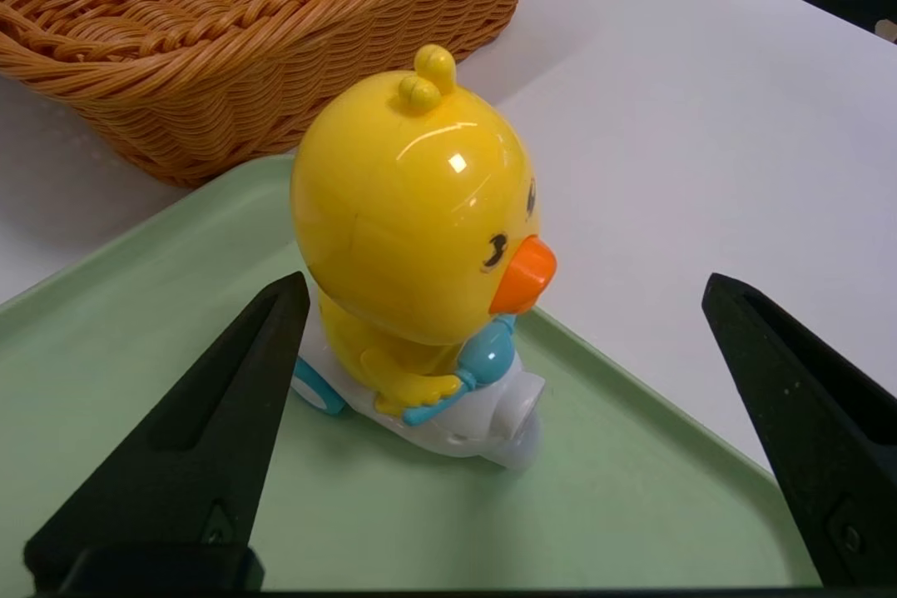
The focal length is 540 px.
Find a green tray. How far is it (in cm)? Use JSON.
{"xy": [640, 509], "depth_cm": 18.1}
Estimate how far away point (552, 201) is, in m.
0.261
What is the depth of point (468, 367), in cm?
14.3
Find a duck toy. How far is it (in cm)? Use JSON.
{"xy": [428, 259], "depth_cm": 10.0}
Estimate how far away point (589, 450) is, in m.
0.190
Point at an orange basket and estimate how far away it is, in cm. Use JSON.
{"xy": [200, 80], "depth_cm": 15.8}
